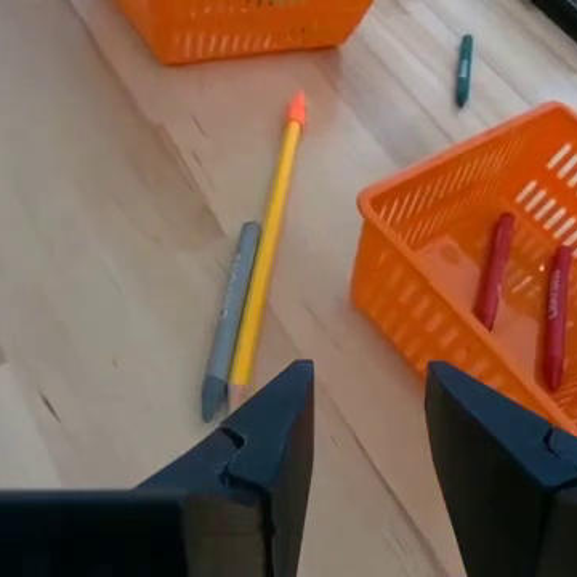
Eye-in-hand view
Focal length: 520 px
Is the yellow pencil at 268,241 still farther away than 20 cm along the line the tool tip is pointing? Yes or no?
No.
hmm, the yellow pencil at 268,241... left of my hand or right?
left
